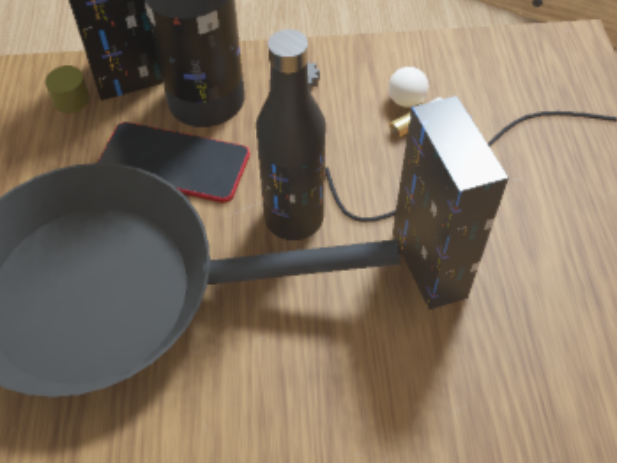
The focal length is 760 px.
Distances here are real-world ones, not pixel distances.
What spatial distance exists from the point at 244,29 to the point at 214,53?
149.1cm

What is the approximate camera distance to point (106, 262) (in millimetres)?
729

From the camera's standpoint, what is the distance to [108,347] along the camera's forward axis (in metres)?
0.68

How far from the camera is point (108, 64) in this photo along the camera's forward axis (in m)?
0.81

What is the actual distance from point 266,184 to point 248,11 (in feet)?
5.41

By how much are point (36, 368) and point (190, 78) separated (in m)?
0.32

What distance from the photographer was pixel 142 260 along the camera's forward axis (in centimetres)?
73.0

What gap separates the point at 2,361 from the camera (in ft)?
2.18

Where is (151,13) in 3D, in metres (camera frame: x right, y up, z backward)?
(-0.152, 0.209, -0.712)

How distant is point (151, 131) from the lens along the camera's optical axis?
2.669 feet

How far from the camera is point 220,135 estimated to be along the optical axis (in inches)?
32.32

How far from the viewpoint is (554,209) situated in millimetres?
767

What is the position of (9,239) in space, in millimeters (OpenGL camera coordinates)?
(-293, -8, -732)

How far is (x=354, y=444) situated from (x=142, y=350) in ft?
0.66

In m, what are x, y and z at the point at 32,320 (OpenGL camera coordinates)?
(-0.255, -0.082, -0.694)

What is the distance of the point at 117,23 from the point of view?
0.77 meters
